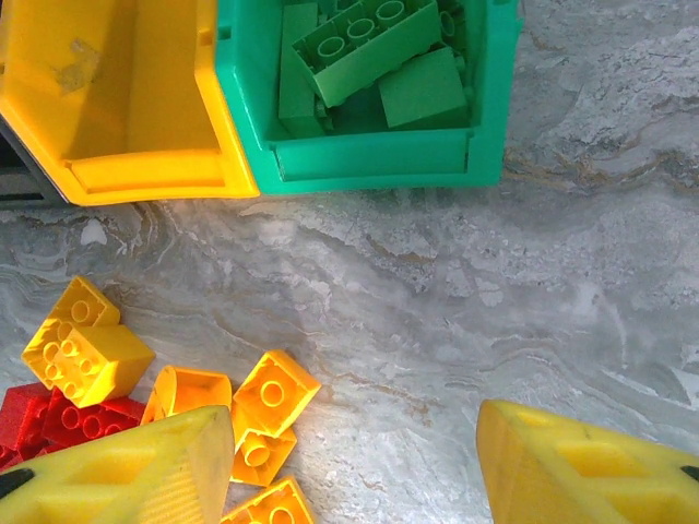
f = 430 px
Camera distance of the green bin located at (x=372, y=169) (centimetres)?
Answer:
about 20.5 centimetres
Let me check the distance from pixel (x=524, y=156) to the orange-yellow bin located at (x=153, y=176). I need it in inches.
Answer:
about 7.9 inches
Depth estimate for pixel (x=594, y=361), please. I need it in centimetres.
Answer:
about 20.7 centimetres
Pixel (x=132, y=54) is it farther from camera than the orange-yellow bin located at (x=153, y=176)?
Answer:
yes
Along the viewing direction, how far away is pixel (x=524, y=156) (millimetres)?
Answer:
about 224 millimetres
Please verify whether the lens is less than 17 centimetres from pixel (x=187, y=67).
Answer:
no
